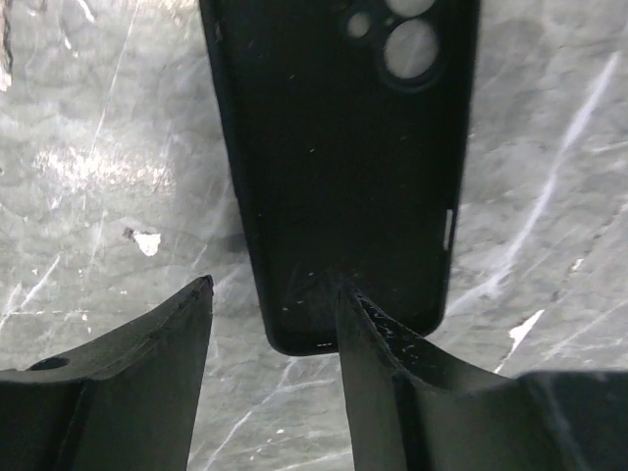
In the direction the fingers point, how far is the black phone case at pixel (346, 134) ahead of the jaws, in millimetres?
36
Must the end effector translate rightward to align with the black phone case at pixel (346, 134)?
Yes
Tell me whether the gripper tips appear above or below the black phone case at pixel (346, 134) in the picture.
Below
